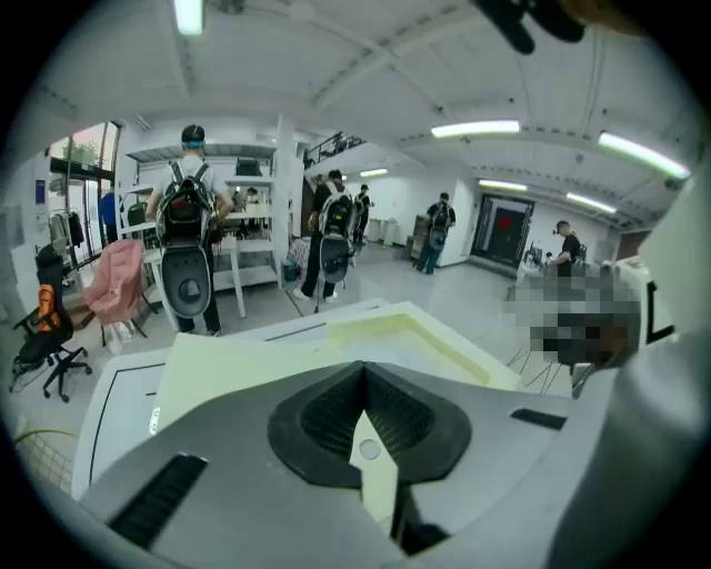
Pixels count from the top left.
Operator: Compute the norm of the vector from the surface at x=270, y=306 to the surface at x=348, y=291. I need it in m.
Robot: 1.11 metres
Operator: Taking the surface at x=471, y=325 as the closer one, how much farther is the surface at x=298, y=208, in m?
Robot: 2.27 metres
Operator: Estimate the distance from the camera to the surface at x=422, y=153. I need it in m.
Robot: 3.28 metres
Operator: Could you estimate how far the surface at x=476, y=326 is from the camera, in m?
Robot: 2.00 metres
Operator: From this vantage point, how far off is the surface at x=270, y=306, in m?
Robot: 1.83 metres
Operator: Between the surface at x=348, y=291 and the surface at x=478, y=280, what's closest to the camera?
Robot: the surface at x=348, y=291
Operator: How far would I have to move to get from the surface at x=422, y=153 to the surface at x=298, y=208 in a straight line, in m?
Robot: 3.51 metres
